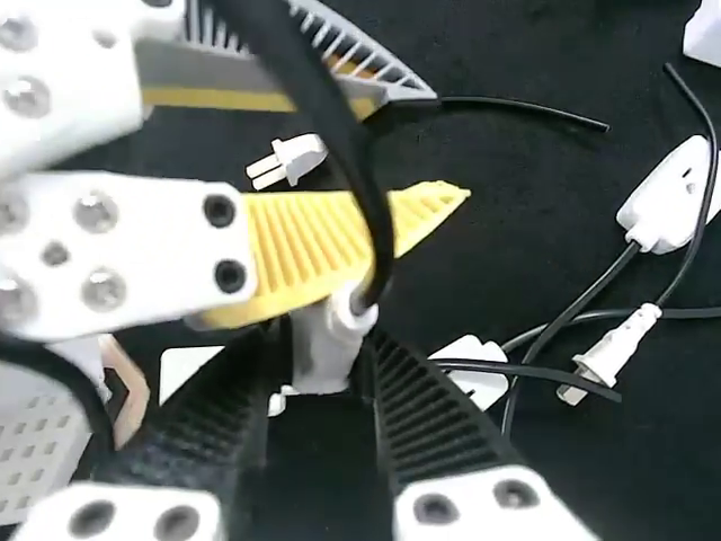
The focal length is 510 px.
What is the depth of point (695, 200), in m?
0.233
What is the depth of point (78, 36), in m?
0.066
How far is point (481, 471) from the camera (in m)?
0.081
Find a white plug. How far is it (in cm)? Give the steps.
Pixel: (299, 154)
Opposite edges: (271, 145), (299, 176)
Apparent size = sqrt((299 - 271)^2 + (176 - 145)^2) = 42 px
Actual size ≈ 2.0 cm
Distance = focal length * actual size / apparent size = 510 * 2.0 / 42 = 24.3 cm
